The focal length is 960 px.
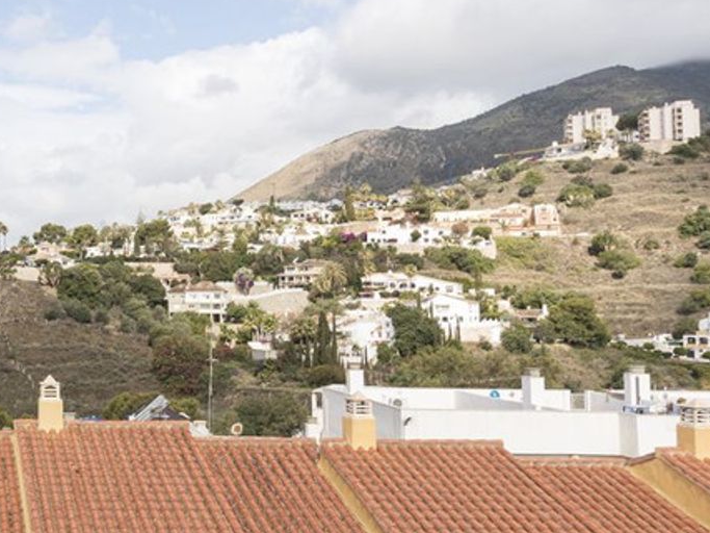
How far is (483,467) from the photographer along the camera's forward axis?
18763 mm

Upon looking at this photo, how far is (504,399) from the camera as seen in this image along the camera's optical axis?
34.8m

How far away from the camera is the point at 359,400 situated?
69.3ft

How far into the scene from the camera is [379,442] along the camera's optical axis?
19508 mm

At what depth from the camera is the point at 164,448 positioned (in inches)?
705

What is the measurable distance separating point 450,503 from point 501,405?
16085 mm

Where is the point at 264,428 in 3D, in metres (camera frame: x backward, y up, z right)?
(-69.76, -12.03, -6.72)

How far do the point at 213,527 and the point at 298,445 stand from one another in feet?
14.4

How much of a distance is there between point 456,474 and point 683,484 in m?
4.25

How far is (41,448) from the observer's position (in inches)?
681

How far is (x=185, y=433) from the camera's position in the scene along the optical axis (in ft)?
59.6

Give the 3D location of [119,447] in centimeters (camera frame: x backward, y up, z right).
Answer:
(-1772, -347, -452)

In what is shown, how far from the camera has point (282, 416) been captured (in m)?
71.4

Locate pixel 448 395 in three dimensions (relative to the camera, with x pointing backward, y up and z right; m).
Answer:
(-35.42, -4.78, 3.19)

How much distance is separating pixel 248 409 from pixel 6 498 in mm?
58113

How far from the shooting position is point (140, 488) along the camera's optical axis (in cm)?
1639
